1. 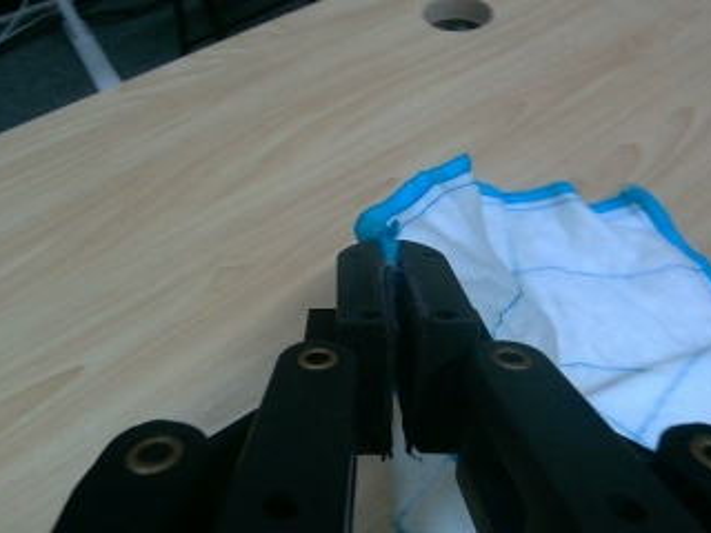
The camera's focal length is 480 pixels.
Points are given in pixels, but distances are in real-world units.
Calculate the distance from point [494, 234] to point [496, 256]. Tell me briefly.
Somewhere around 15mm.
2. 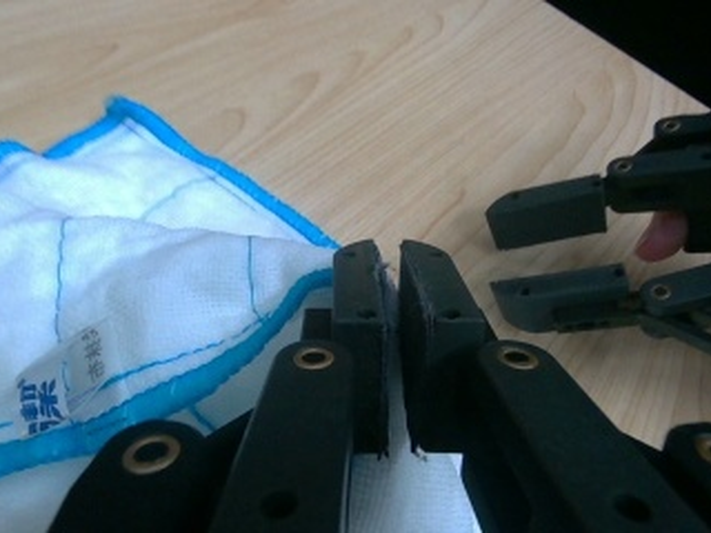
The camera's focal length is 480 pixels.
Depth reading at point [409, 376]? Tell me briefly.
About 88mm from the camera.
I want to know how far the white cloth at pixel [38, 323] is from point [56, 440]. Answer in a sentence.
That's roughly 31mm.
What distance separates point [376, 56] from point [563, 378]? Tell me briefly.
~234mm
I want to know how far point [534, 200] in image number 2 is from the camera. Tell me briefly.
Looks like 176mm.
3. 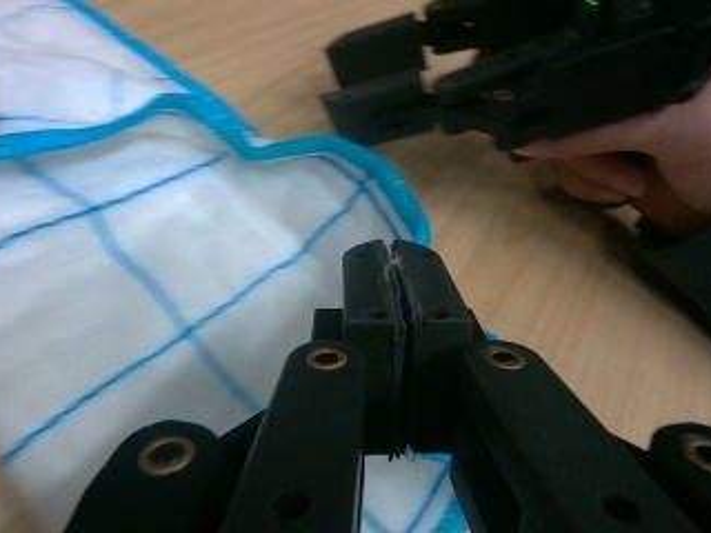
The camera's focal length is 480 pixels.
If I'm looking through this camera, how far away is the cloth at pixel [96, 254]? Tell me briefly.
Roughly 133mm.
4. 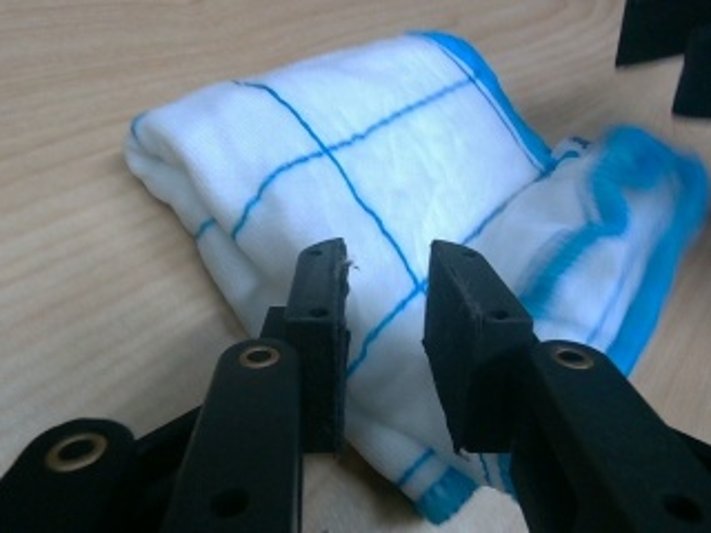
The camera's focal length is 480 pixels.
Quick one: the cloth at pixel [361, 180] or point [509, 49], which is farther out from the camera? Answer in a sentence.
Point [509, 49] is the more distant one.
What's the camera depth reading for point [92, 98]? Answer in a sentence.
I'd estimate 152mm.
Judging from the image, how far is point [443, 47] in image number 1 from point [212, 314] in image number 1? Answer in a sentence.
It's about 239mm.
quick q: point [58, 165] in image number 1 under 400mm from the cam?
yep
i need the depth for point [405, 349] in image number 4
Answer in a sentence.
I'd estimate 105mm.
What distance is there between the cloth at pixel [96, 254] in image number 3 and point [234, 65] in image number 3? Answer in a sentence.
It's about 120mm.
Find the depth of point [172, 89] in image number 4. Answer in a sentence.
The camera is 166mm from point [172, 89] in image number 4.
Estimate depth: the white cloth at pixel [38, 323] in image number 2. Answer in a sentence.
The depth is 120mm.
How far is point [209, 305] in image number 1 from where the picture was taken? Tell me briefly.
Looks like 222mm.
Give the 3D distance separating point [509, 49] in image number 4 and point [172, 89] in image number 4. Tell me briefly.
Close to 190mm.
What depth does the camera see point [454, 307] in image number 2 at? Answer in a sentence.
It's 82mm away.
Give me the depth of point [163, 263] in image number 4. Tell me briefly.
About 129mm.
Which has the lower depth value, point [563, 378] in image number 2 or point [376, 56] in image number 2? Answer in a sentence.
It's point [563, 378] in image number 2.
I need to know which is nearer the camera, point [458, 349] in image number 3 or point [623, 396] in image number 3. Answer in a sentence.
Point [458, 349] in image number 3 is closer to the camera.
